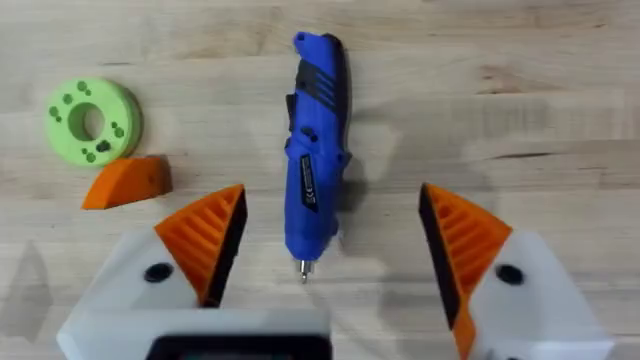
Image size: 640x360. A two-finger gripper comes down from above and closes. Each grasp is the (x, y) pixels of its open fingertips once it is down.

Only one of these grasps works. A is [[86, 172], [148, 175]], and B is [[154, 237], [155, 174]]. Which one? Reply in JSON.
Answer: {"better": "A", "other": "misses"}

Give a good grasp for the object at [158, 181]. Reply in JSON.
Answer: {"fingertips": [[118, 221], [124, 151]]}

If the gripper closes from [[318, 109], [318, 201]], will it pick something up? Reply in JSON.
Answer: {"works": false, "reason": "too_narrow"}

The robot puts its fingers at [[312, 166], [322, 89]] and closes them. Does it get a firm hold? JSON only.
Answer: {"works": false, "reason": "too_narrow"}

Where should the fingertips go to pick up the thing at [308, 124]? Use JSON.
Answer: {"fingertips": [[277, 148], [362, 148]]}

